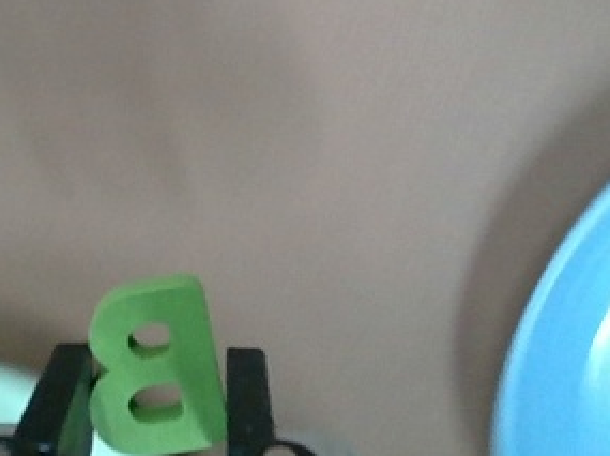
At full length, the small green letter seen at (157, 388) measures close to 3 cm.
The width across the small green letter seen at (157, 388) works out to 2 cm.
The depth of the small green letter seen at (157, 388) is 15 cm.
